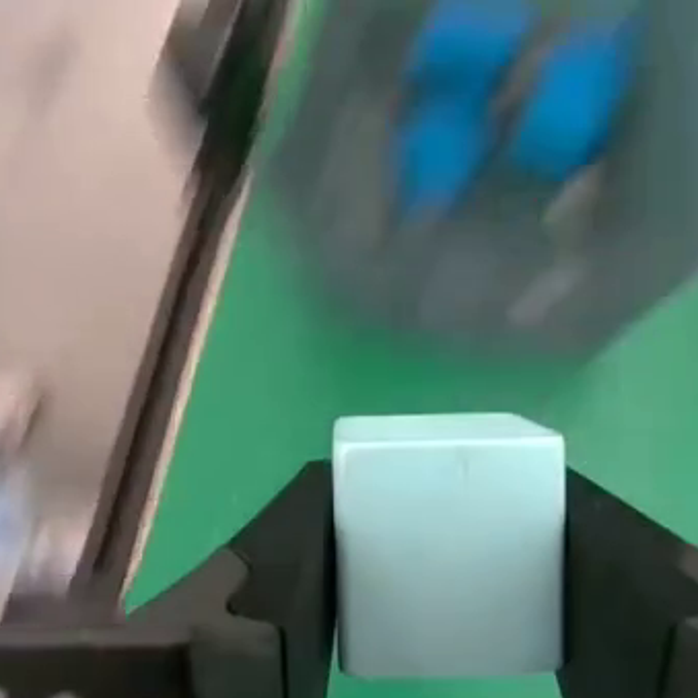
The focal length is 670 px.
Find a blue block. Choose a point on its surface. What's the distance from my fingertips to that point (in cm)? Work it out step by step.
Where the fingertips would meet: pixel (423, 492), depth ≈ 10.9 cm
Blue block: pixel (569, 112), depth ≈ 25.7 cm
Forward = object depth - fingertip depth = 25.7 - 10.9 = 14.8 cm
Right of the fingertips ≈ 7.1 cm
Down from the fingertips ≈ -12.0 cm
Total distance = √(forward² + right² + down²) = √(14.8² + 7.1² + (-12.0)²) = 20.3 cm
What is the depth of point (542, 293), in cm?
21.0
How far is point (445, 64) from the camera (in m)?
0.267
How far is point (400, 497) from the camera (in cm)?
7.9
